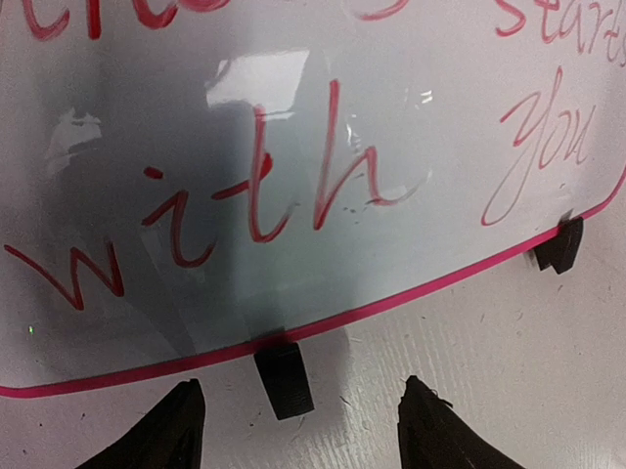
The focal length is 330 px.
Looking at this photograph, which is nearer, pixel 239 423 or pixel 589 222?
pixel 239 423

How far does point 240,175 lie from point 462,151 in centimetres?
5.9

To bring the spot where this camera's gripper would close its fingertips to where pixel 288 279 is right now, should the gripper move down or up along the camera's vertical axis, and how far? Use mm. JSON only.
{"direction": "up", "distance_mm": 38}

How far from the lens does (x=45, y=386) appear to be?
81 mm

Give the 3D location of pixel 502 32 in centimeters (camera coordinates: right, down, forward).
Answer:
(5.0, -5.0, 6.4)

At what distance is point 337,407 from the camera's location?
126 millimetres

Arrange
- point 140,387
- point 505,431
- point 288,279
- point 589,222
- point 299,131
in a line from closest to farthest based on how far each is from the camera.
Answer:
point 299,131 → point 288,279 → point 140,387 → point 505,431 → point 589,222

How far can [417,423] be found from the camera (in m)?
0.08

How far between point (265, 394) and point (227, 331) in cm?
4.8

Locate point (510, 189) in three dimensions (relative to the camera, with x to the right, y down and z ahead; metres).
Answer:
(0.071, -0.014, 0.100)

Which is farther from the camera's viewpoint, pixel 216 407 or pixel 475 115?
pixel 216 407

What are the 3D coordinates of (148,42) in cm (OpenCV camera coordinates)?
(-2.6, -3.1, 4.5)

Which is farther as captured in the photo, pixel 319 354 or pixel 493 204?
pixel 319 354

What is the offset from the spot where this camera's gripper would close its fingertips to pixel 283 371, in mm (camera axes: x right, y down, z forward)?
(-6, -11, -5)

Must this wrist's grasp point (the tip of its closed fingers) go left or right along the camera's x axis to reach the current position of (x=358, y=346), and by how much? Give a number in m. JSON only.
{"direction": "right", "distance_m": 0.022}

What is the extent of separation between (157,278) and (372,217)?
5.5cm

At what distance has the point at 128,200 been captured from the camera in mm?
60

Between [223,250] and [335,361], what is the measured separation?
0.08 meters

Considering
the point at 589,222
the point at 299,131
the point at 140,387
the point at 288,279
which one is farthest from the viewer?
the point at 589,222

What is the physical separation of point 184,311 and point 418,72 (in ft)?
0.27

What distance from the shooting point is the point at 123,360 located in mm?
85

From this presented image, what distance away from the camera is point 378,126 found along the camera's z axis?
70 millimetres

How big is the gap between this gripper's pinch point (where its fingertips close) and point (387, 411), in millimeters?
58

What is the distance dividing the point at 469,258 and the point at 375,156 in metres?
0.07

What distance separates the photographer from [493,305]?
149 millimetres

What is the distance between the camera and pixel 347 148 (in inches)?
2.78

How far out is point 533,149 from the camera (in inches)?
3.66
